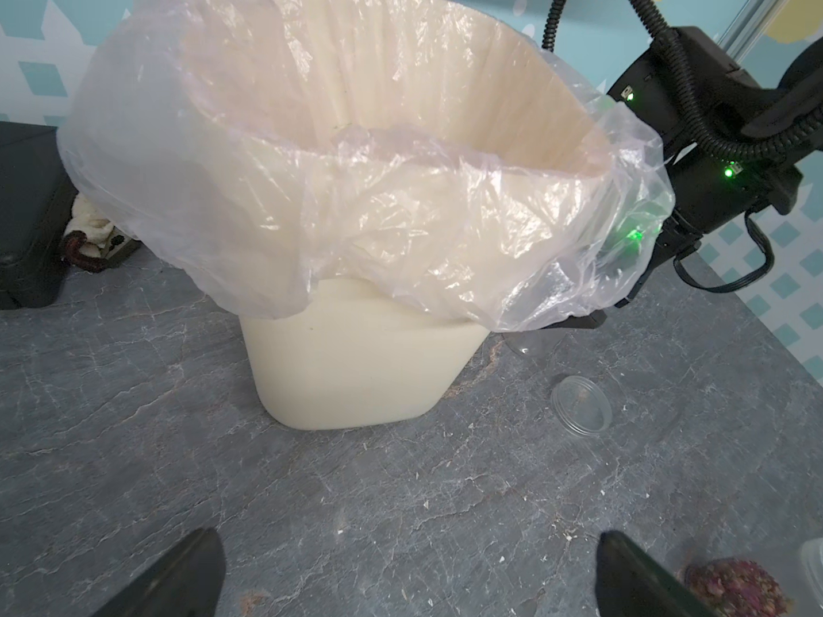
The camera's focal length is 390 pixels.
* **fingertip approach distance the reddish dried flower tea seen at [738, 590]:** 13 centimeters
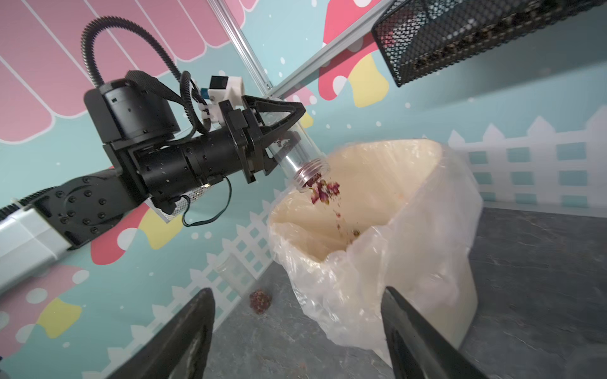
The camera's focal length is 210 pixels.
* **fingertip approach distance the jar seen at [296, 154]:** 21 centimeters
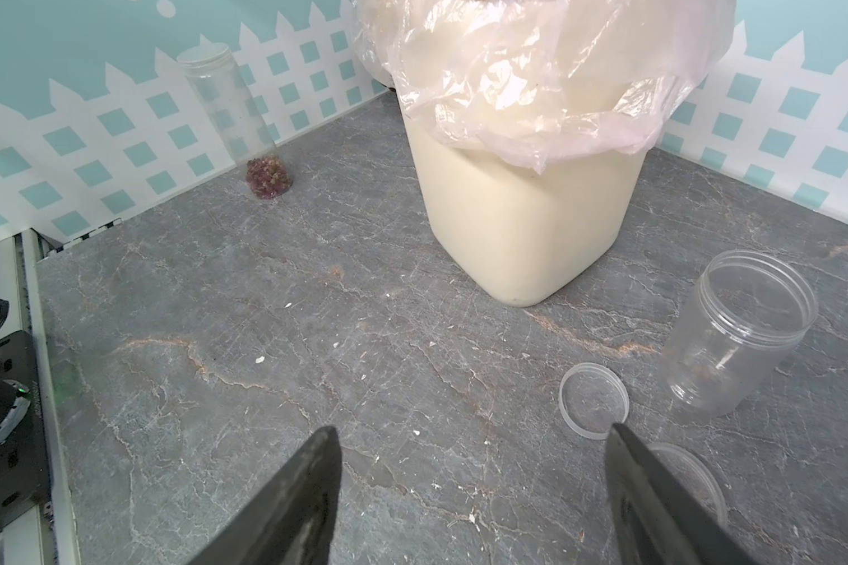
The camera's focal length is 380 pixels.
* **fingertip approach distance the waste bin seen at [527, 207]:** 20 centimeters
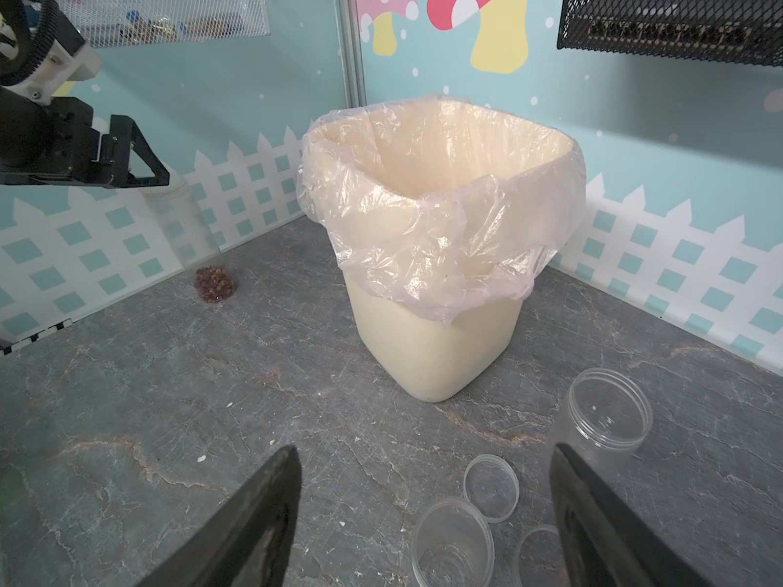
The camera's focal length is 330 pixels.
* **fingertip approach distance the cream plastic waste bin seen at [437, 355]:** 20 centimeters
